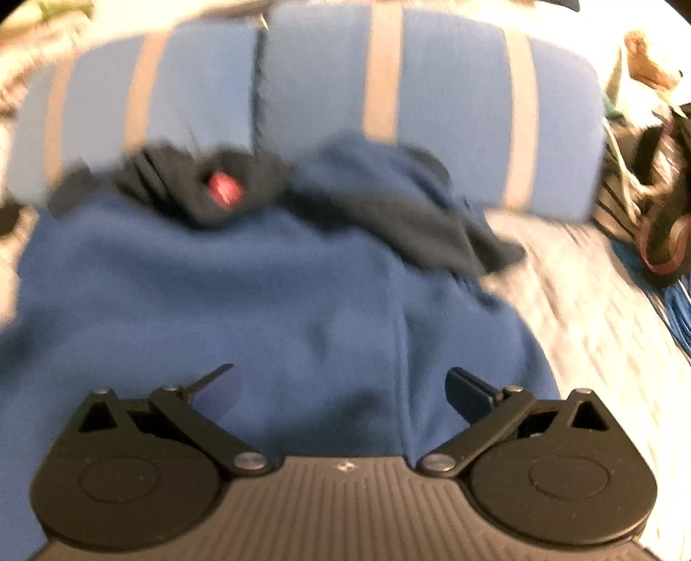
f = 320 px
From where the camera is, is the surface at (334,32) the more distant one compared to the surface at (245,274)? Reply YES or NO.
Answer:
YES
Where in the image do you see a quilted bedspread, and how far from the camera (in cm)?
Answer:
(575,302), 30 centimeters
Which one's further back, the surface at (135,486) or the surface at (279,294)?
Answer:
the surface at (279,294)
